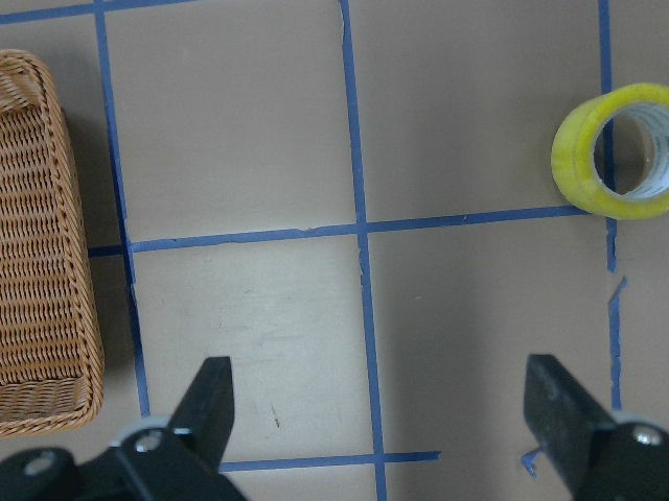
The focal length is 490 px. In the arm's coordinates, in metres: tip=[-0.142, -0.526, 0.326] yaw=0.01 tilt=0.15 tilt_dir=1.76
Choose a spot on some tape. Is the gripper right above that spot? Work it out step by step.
Tape: at (642, 101)
Going straight down, the gripper lands at: (371, 267)
Error right in the image ≈ 0.228 m
Error up in the image ≈ 0.143 m
Image right, in the arm's axes = (cos(yaw), sin(yaw)) = (cos(0.01), sin(0.01)) = (1.000, 0.010)
Image up, in the arm's axes = (-sin(yaw), cos(yaw)) = (-0.010, 1.000)
Move = error right * image right + error up * image up = 0.228 * (1.000, 0.010) + 0.143 * (-0.010, 1.000) = (0.227, 0.145) m
Target = tip + move = (-0.142, -0.526) + (0.227, 0.145) = (0.085, -0.381) m
Length of the move = sqrt(0.227^2 + 0.145^2) = 0.269 m
Lined up (within 0.02 m)? 0.269 >= 0.02, so no
